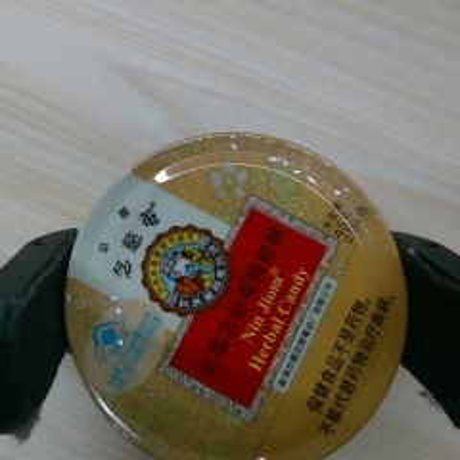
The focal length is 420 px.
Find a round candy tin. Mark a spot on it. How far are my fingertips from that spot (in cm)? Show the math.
Where the fingertips would meet: pixel (223, 254), depth ≈ 11.2 cm
Round candy tin: pixel (234, 313), depth ≈ 7.3 cm
Forward = object depth − fingertip depth = 7.3 − 11.2 = -3.9 cm
Right of the fingertips ≈ -0.1 cm
Down from the fingertips ≈ 0.8 cm
Distance = √(forward² + right² + down²) = √((-3.9)² + (-0.1)² + 0.8²) = 4.0 cm
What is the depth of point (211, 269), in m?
0.073
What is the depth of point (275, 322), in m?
0.073
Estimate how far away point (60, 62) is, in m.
0.136
